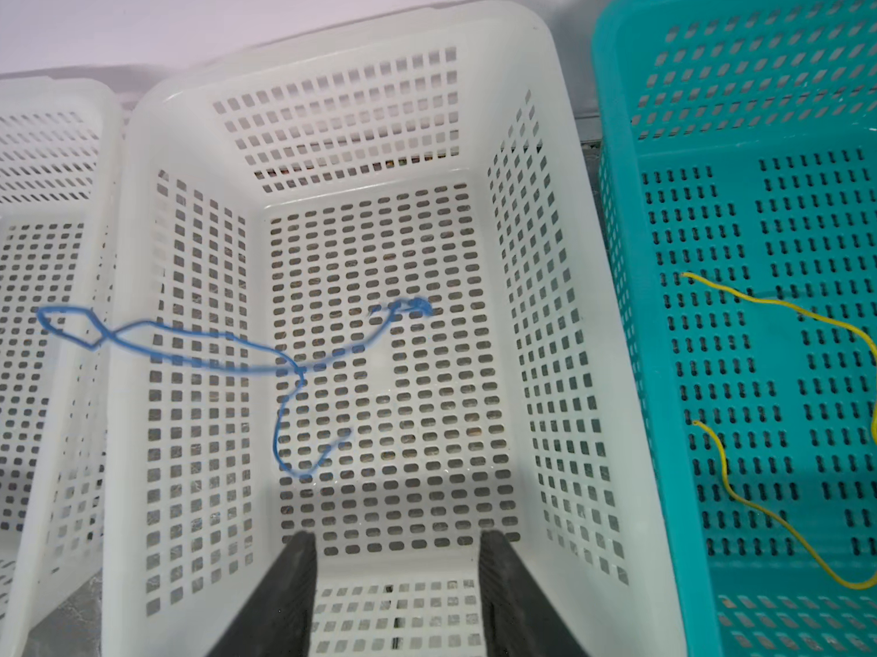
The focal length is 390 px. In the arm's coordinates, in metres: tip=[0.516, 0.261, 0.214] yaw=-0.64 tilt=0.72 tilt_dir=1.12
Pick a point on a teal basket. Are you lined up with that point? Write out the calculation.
Teal basket: at (775, 106)
Spot straight below the gripper: (437, 473)
Gap right in the image: about 0.237 m
Gap up in the image: about 0.228 m
Image right, in the arm's axes = (cos(yaw), sin(yaw)) = (cos(-0.64), sin(-0.64)) = (0.802, -0.597)
Image up, in the arm's axes = (-sin(yaw), cos(yaw)) = (0.597, 0.802)
Move = gap right * image right + gap up * image up = 0.237 * (0.802, -0.597) + 0.228 * (0.597, 0.802) = (0.326, 0.041) m
Target = tip + move = (0.516, 0.261) + (0.326, 0.041) = (0.842, 0.302) m
Distance to move = sqrt(0.326^2 + 0.041^2) = 0.329 m
Lined up (within 0.02 m)? 0.329 >= 0.02, so no
